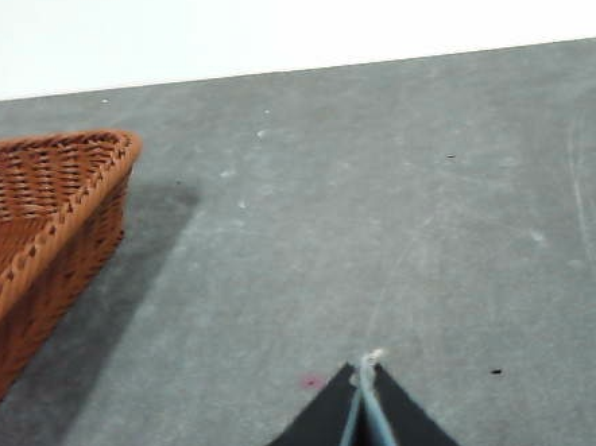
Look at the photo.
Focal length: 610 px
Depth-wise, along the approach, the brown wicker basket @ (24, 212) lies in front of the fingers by 312 mm.
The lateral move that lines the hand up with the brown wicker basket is 250 mm to the left.
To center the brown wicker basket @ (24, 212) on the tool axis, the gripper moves 250 mm to the left and 57 mm down.
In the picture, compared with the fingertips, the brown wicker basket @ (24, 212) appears higher.
